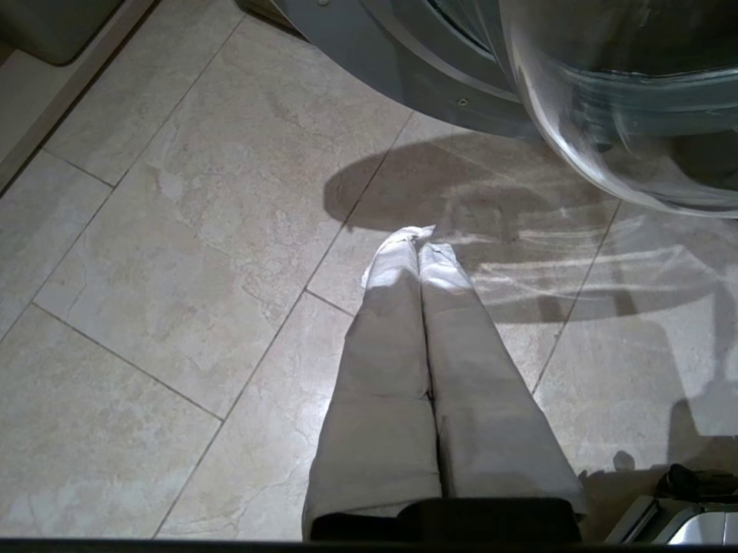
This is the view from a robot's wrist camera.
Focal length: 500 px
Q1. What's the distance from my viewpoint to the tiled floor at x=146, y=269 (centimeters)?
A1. Approximately 72.7 centimeters.

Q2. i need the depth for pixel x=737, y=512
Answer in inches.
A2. Approximately 15.0 inches.

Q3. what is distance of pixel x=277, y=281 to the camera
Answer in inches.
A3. Approximately 28.0 inches.

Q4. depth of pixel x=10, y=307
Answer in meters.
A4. Approximately 0.724 meters.

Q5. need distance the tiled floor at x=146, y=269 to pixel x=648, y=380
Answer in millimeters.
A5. Approximately 710 millimeters.

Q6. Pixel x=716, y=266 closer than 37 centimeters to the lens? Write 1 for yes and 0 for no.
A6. 0

